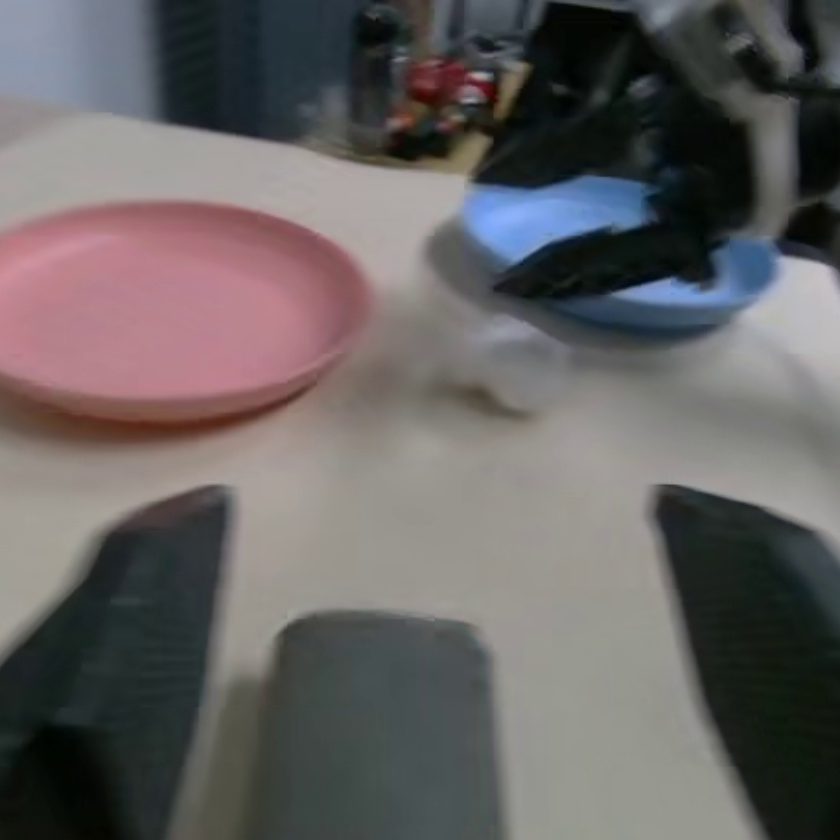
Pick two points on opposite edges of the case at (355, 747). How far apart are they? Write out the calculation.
True size ≈ 5.8 cm
Edges: (258, 747), (496, 747)
Size in the image = 496 − 258 = 238 px
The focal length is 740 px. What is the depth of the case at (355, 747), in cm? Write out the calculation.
Depth = focal length × true size ÷ size in the image = 740 × 5.8 ÷ 238 = 18.0 cm
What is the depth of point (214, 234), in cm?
43.4
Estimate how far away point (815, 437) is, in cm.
34.9
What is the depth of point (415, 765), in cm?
17.3
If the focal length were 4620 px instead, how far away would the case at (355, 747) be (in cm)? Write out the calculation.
Depth = focal length × true size ÷ size in the image = 4620 × 5.8 ÷ 238 = 112.6 cm
